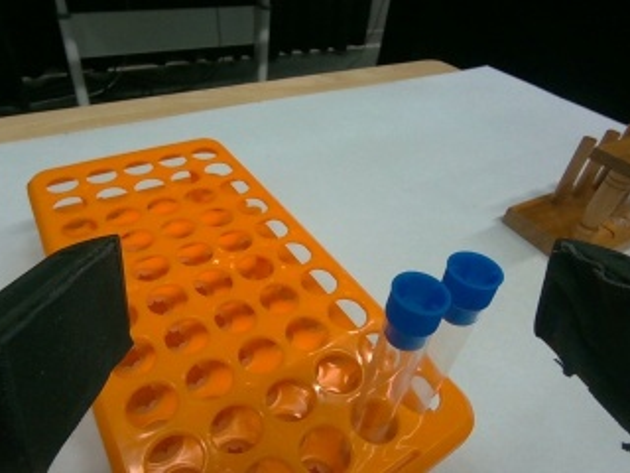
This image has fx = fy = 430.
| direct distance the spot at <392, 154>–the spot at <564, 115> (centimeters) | 28.5 |
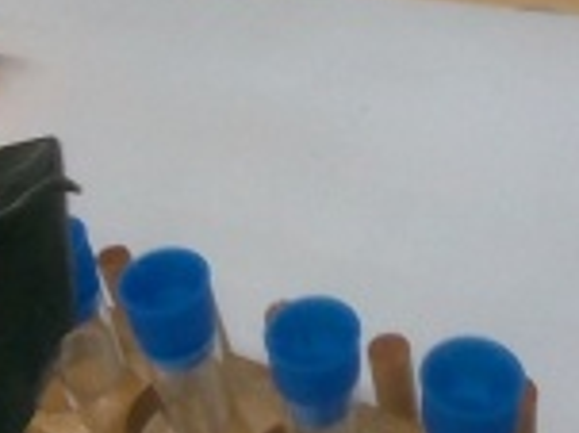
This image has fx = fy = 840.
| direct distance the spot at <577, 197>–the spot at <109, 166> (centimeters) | 21.4 |
